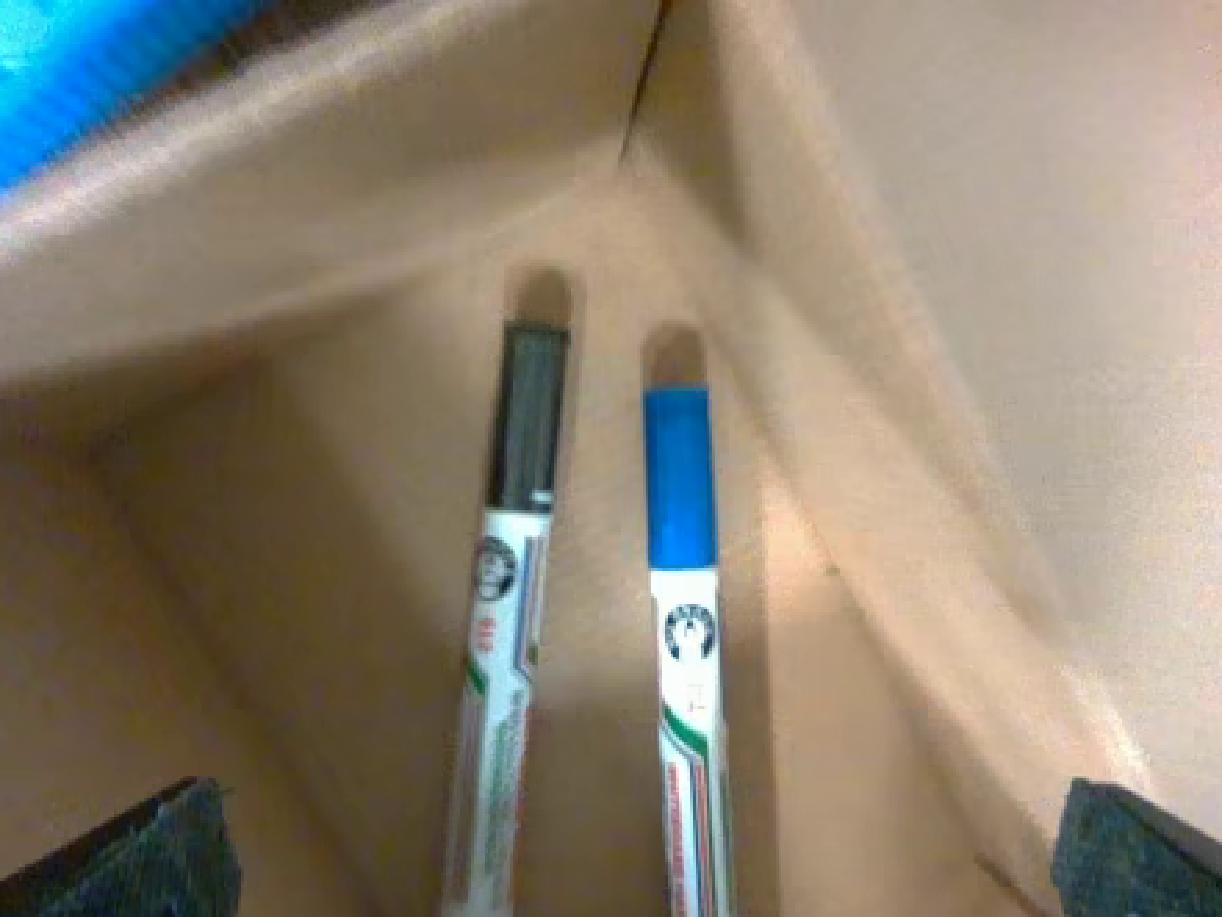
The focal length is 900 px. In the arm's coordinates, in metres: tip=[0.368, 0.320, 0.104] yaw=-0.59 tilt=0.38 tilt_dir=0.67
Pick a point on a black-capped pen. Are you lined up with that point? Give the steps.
Black-capped pen: at (502, 652)
Where the gripper would land: (597, 619)
Error right in the picture ≈ -0.021 m
Error up in the picture ≈ -0.005 m
Picture right, in the arm's axes = (cos(yaw), sin(yaw)) = (cos(-0.59), sin(-0.59)) = (0.831, -0.556)
Picture up, in the arm's axes = (-sin(yaw), cos(yaw)) = (0.556, 0.831)
Move = error right × picture right + error up × picture up = -0.021 × (0.831, -0.556) + (-0.005) × (0.556, 0.831) = (-0.020, 0.008) m
New position = tip + move = (0.368, 0.320) + (-0.020, 0.008) = (0.348, 0.328) m
Length of the move = √((-0.020)² + 0.008²) = 0.022 m
Lined up (within 0.02 m)? 0.022 ≥ 0.02, so no
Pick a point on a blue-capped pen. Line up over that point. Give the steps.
Blue-capped pen: at (691, 696)
Where the gripper would land: (597, 619)
Error right in the picture ≈ 0.020 m
Error up in the picture ≈ -0.015 m
Picture right, in the arm's axes = (cos(yaw), sin(yaw)) = (cos(-0.59), sin(-0.59)) = (0.831, -0.556)
Picture up, in the arm's axes = (-sin(yaw), cos(yaw)) = (0.556, 0.831)
Move = error right × picture right + error up × picture up = 0.020 × (0.831, -0.556) + (-0.015) × (0.556, 0.831) = (0.008, -0.024) m
New position = tip + move = (0.368, 0.320) + (0.008, -0.024) = (0.376, 0.296) m
Length of the move = √(0.008² + (-0.024)²) = 0.025 m
Lined up to begin with (within 0.02 m)? 0.025 ≥ 0.02, so no
